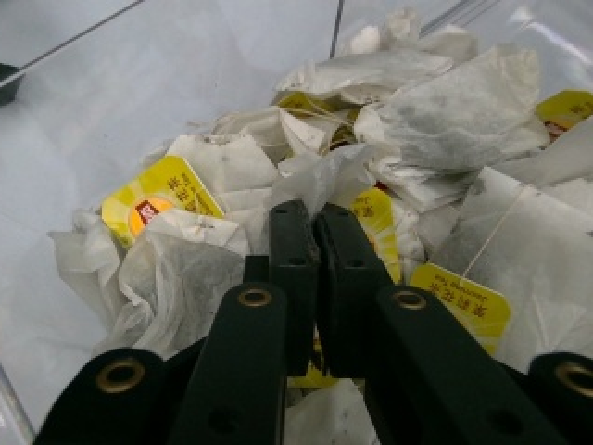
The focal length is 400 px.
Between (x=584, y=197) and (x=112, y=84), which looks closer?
(x=584, y=197)

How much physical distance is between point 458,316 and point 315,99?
0.080 meters

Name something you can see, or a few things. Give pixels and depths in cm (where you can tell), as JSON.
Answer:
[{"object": "tea bag", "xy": [319, 180]}, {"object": "yellow tag", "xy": [164, 195], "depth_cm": 11.9}]

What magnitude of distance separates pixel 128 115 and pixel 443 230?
0.162 m

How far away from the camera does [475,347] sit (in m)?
0.061

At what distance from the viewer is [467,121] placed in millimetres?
125

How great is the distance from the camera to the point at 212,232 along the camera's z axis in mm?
119

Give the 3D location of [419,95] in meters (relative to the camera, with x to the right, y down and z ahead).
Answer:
(0.039, -0.040, 0.129)

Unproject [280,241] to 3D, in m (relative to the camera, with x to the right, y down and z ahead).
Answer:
(-0.003, 0.004, 0.087)

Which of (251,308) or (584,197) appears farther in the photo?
(584,197)

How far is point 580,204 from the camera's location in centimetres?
11.0

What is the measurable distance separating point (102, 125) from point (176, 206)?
112 millimetres

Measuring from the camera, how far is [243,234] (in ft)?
0.396

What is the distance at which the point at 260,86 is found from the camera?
0.690ft

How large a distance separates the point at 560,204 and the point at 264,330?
84 millimetres

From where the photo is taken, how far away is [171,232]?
0.113 meters

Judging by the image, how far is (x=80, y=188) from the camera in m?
0.188

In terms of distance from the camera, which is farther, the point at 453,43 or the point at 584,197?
the point at 453,43
